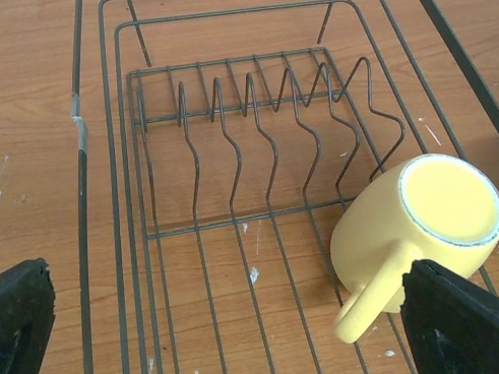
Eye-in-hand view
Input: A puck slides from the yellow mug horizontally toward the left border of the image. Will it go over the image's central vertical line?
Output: yes
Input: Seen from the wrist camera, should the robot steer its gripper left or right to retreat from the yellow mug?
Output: left
